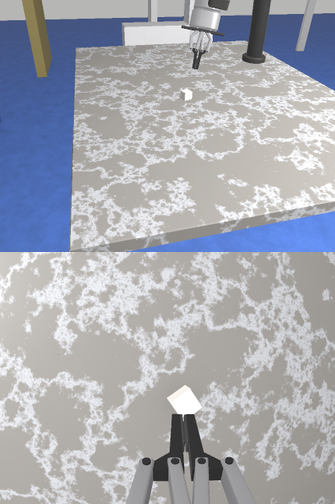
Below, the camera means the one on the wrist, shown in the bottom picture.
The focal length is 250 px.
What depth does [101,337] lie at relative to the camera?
247 mm

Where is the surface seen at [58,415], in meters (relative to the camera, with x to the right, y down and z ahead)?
(-0.118, 0.041, 0.249)

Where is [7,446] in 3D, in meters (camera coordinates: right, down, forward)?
(-0.188, 0.082, 0.243)

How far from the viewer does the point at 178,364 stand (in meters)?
0.264

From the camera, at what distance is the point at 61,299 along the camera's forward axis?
0.236 metres

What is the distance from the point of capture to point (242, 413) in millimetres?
283

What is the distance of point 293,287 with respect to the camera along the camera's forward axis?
0.275 meters

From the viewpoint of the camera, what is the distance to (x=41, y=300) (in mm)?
232

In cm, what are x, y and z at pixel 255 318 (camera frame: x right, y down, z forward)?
(10.3, -6.9, 27.1)

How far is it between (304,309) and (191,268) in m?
0.158

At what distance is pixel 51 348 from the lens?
0.240m

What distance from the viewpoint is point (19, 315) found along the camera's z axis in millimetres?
230

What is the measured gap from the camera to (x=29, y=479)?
252 mm
